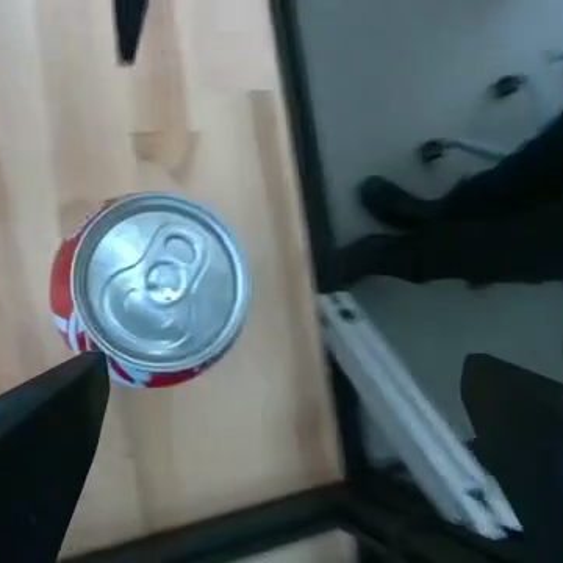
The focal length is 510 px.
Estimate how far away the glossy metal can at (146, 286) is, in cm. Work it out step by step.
Real size ~ 5.5 cm
Opposite edges: (85, 224), (218, 358)
Size in the image = sqrt((218 - 85)**2 + (358 - 224)**2) = 189 px
Distance from the camera = focal length * real size / size in the image = 510 * 5.5 / 189 = 14.8 cm
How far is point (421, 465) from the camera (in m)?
0.23
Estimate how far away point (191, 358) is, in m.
0.15
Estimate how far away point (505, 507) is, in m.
0.21
